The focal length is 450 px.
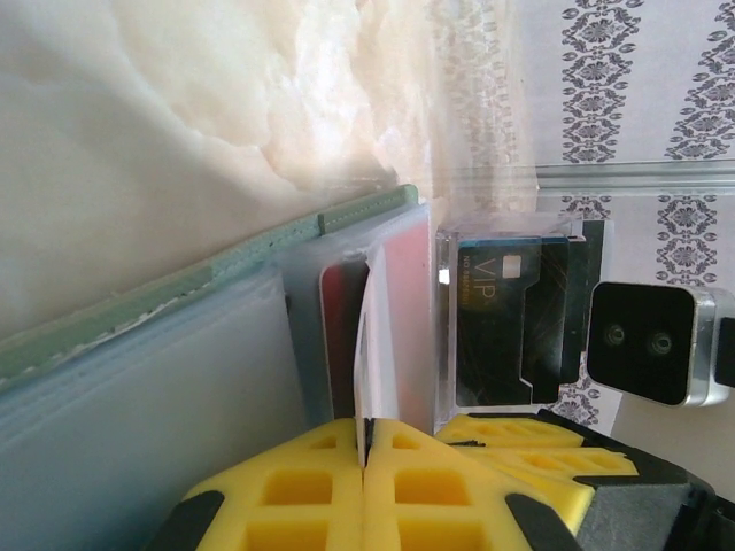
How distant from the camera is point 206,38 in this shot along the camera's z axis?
3.12 inches

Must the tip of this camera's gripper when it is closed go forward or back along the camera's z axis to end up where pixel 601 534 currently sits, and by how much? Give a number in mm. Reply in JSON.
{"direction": "forward", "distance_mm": 19}

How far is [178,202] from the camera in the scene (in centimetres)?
7.6

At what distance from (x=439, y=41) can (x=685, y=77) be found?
1.454ft

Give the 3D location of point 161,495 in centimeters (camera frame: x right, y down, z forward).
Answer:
(-3.3, 3.6, 7.4)

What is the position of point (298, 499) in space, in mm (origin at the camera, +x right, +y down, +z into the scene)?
(-10, 35, 72)

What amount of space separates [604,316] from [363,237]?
0.121 metres

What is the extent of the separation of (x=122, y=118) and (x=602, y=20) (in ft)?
1.687

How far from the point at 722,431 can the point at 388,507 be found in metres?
0.152

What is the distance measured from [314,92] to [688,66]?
53.6 centimetres

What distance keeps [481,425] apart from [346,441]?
88mm

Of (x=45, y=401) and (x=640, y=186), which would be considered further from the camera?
(x=640, y=186)

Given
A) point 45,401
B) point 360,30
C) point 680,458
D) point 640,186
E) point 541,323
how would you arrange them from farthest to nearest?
1. point 640,186
2. point 541,323
3. point 680,458
4. point 360,30
5. point 45,401

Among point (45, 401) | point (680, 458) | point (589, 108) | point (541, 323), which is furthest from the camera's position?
point (589, 108)

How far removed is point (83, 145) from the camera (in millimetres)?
61

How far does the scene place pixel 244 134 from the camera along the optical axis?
0.090 meters

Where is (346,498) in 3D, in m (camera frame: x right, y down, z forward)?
(-0.002, 0.030, 0.061)

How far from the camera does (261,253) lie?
0.316ft

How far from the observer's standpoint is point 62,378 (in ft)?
0.197

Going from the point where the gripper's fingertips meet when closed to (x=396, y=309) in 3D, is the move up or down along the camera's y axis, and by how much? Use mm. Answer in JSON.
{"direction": "up", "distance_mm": 26}

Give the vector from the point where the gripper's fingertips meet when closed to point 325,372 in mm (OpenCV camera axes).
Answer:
(-9, -13, 11)

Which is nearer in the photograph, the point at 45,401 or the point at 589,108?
the point at 45,401

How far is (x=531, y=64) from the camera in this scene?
507 mm

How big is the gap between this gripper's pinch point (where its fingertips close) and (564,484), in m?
0.057

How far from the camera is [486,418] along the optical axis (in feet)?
0.529

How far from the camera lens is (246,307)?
0.295 ft

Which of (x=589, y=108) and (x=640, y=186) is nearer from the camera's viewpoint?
(x=589, y=108)
